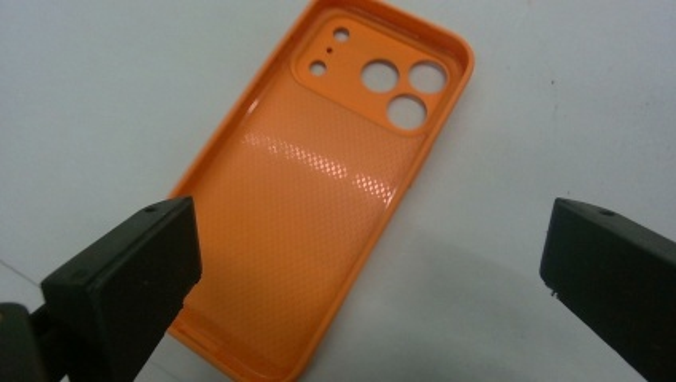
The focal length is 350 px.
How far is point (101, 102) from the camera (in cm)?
15.5
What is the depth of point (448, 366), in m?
0.121
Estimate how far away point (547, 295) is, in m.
0.127
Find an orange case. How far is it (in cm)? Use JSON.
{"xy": [297, 180], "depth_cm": 14.0}
